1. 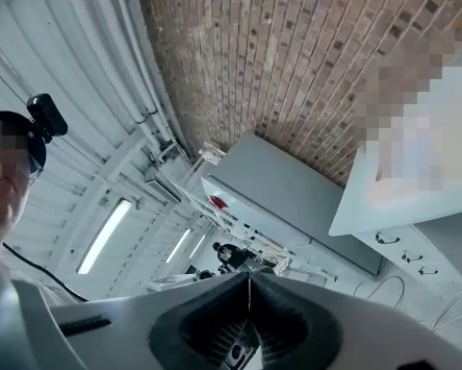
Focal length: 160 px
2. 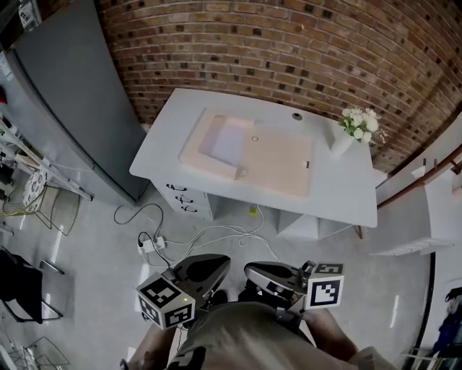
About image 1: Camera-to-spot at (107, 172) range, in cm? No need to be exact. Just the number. 163
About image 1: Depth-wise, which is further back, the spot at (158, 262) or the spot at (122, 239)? spot at (158, 262)
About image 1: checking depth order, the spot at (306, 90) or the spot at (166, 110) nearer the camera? spot at (306, 90)
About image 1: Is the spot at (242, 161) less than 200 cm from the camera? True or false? True.
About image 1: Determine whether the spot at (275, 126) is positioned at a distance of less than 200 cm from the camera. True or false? True.
